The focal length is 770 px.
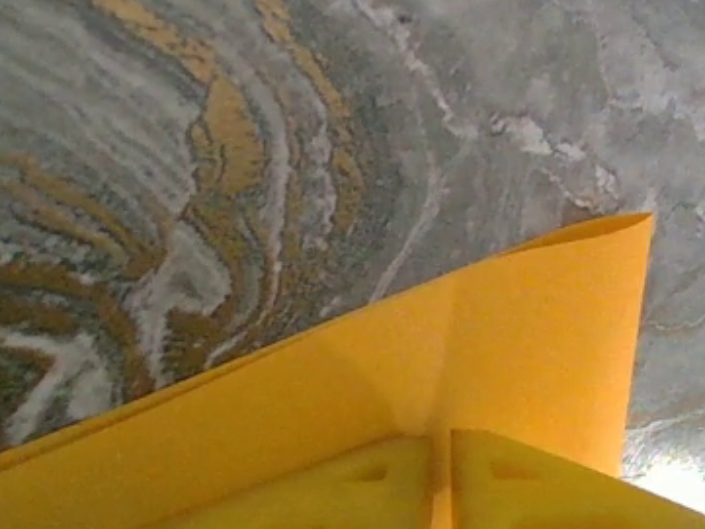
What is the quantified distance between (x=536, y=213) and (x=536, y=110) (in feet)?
0.044

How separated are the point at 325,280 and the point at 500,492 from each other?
2.6 centimetres

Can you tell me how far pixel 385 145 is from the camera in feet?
0.238

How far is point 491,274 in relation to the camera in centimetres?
8.9

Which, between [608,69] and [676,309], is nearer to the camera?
[608,69]

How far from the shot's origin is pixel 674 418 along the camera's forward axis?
13.7cm

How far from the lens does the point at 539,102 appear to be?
0.083 meters

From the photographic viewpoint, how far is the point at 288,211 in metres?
0.069

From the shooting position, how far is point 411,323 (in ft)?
0.274

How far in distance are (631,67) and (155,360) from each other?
0.065 m

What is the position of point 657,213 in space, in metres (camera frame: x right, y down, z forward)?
(0.044, -0.007, 0.107)

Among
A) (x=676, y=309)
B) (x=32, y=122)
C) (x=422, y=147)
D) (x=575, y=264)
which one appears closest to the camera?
(x=32, y=122)

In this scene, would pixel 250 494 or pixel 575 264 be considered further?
pixel 575 264

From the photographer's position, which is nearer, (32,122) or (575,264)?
(32,122)

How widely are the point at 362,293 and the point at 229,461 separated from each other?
0.020 metres

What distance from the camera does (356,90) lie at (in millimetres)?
68

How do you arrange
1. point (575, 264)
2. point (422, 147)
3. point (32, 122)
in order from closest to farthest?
point (32, 122) → point (422, 147) → point (575, 264)

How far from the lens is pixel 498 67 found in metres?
0.077

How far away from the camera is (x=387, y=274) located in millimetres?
80

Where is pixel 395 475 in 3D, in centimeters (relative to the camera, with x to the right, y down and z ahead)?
(0.4, 2.1, 7.9)

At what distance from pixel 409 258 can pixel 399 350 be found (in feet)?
0.034

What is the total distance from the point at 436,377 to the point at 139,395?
0.035 m

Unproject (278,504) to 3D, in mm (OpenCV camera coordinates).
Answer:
(-7, 22, 75)
